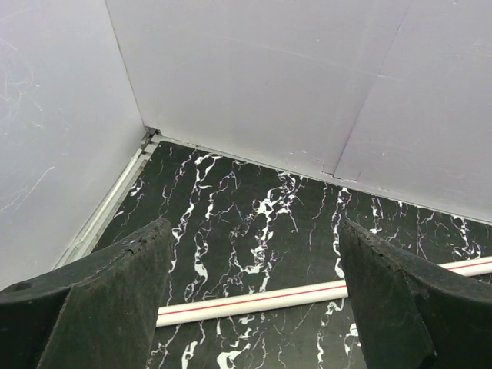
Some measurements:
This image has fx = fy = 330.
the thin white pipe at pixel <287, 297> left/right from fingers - 4.2 cm right.
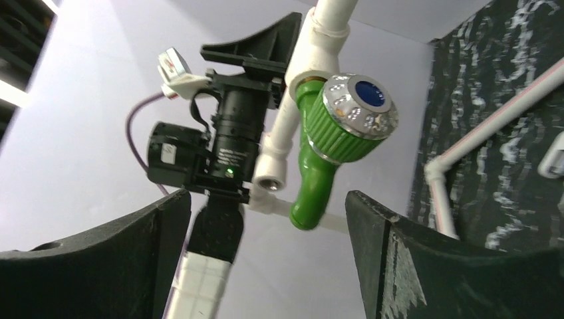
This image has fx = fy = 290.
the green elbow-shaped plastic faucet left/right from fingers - 3.5 cm right.
